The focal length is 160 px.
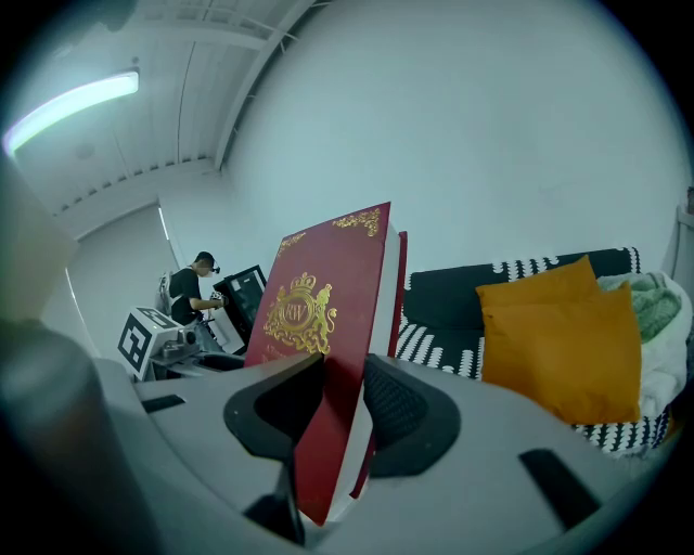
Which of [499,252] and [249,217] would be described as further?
[249,217]

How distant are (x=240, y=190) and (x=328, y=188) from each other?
1.66 metres

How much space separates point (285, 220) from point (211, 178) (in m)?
1.77

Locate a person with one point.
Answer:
(193, 293)

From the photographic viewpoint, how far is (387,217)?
129 mm

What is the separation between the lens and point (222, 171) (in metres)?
1.94

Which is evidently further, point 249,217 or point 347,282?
point 249,217

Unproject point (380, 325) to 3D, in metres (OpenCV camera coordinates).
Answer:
(0.023, 0.035, 0.114)

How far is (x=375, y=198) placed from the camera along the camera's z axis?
34.58 inches

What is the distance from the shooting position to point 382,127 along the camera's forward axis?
0.66 m

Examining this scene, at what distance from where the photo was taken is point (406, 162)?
68.4cm

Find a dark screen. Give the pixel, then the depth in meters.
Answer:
(247, 298), 1.580 meters

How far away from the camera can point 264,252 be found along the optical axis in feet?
6.85

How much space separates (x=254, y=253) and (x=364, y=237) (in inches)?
100.72

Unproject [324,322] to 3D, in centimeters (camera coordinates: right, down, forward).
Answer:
(-1.7, 3.5, 12.1)

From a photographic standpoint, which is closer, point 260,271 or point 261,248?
point 260,271

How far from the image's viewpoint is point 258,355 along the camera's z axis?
144mm

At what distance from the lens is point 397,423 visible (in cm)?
6.5

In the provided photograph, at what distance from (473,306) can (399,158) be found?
804mm
